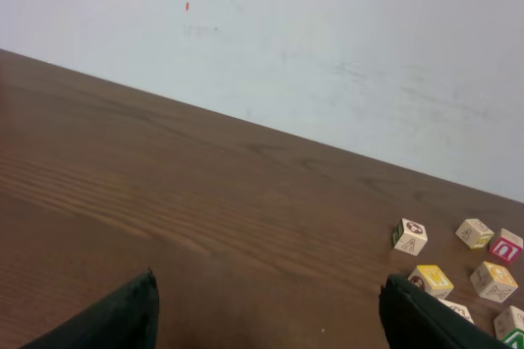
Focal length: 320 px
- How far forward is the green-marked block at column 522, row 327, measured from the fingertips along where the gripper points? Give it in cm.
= 13.9
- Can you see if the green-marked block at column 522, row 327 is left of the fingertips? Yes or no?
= No.
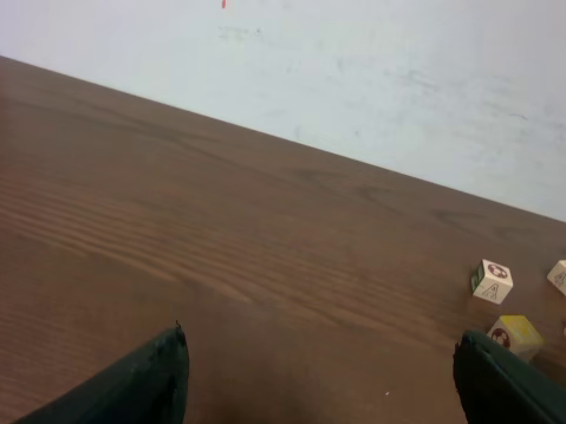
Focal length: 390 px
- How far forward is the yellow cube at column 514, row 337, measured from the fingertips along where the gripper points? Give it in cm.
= 17.3
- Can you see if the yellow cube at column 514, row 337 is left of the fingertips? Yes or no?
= No.
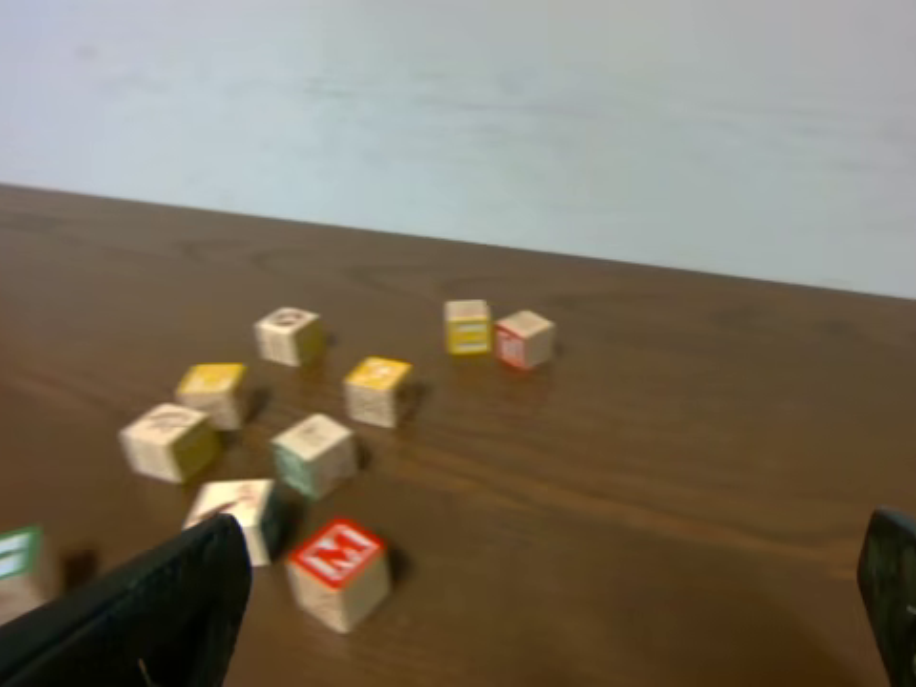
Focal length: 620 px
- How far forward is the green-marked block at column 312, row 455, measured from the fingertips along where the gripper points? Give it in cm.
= 19.2
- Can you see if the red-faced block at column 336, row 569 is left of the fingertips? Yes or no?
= Yes.
